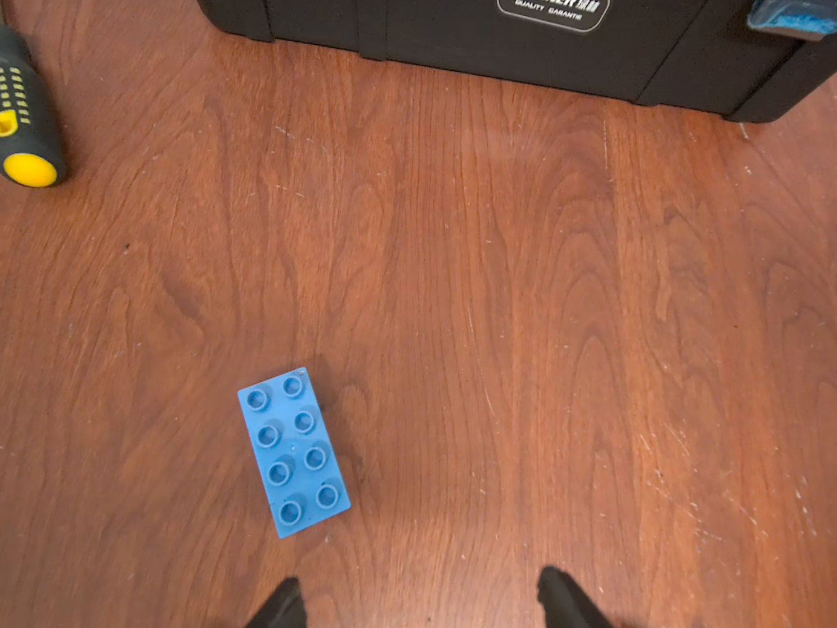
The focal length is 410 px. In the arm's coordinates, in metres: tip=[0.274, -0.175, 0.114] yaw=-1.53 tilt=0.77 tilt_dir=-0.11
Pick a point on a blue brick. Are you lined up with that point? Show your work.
Blue brick: pixel (302, 483)
Where the gripper would land if it went straight down: (402, 530)
Offset right in the picture ≈ -0.044 m
Offset up in the picture ≈ 0.020 m
Picture right, in the arm's axes = (cos(yaw), sin(yaw)) = (cos(-1.53), sin(-1.53)) = (0.041, -0.999)
Picture up, in the arm's axes = (-sin(yaw), cos(yaw)) = (0.999, 0.041)
Move = offset right · picture right + offset up · picture up = -0.044 · (0.041, -0.999) + 0.020 · (0.999, 0.041) = (0.018, 0.045) m
Goal = tip + move = (0.274, -0.175) + (0.018, 0.045) = (0.292, -0.130) m
Distance to move = √(0.018² + 0.045²) = 0.048 m
Lined up (within 0.02 m)? 0.048 ≥ 0.02, so no
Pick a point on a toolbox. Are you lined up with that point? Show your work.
Toolbox: pixel (730, 49)
Where the gripper would land if it went straight down: (402, 530)
Offset right in the picture ≈ 0.175 m
Offset up in the picture ≈ 0.236 m
Picture right, in the arm's axes = (cos(yaw), sin(yaw)) = (cos(-1.53), sin(-1.53)) = (0.041, -0.999)
Picture up, in the arm's axes = (-sin(yaw), cos(yaw)) = (0.999, 0.041)
Move = offset right · picture right + offset up · picture up = 0.175 · (0.041, -0.999) + 0.236 · (0.999, 0.041) = (0.243, -0.165) m
Goal = tip + move = (0.274, -0.175) + (0.243, -0.165) = (0.517, -0.340) m
Distance to move = √(0.243² + (-0.165)²) = 0.294 m
Lined up (within 0.02 m)? 0.294 ≥ 0.02, so no
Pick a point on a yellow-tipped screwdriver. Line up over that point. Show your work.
Yellow-tipped screwdriver: pixel (24, 145)
Where the gripper would land if it went straight down: (402, 530)
Offset right in the picture ≈ -0.180 m
Offset up in the picture ≈ 0.160 m
Picture right, in the arm's axes = (cos(yaw), sin(yaw)) = (cos(-1.53), sin(-1.53)) = (0.041, -0.999)
Picture up, in the arm's axes = (-sin(yaw), cos(yaw)) = (0.999, 0.041)
Move = offset right · picture right + offset up · picture up = -0.180 · (0.041, -0.999) + 0.160 · (0.999, 0.041) = (0.152, 0.186) m
Goal = tip + move = (0.274, -0.175) + (0.152, 0.186) = (0.426, 0.011) m
Distance to move = √(0.152² + 0.186²) = 0.240 m
Lined up already (within 0.02 m)? 0.240 ≥ 0.02, so no
